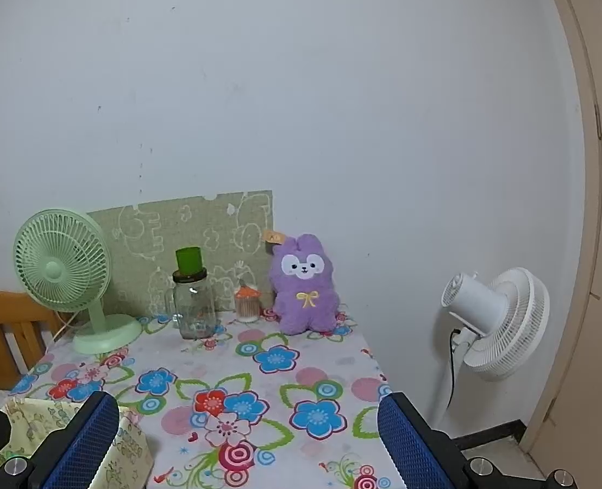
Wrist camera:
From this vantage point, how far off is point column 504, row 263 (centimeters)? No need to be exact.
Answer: Approx. 88 cm.
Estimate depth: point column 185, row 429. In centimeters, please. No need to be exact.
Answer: Approx. 39 cm.
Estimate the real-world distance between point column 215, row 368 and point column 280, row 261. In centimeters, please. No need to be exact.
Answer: Approx. 27 cm.
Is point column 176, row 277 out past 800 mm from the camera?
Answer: No.
